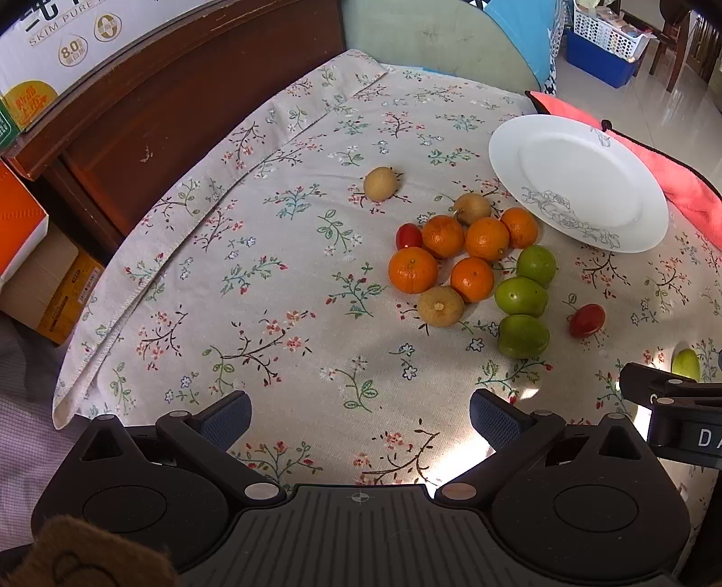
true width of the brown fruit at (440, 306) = 2.9 cm
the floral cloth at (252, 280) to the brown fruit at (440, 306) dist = 14.2 cm
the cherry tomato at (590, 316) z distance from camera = 19.2 cm
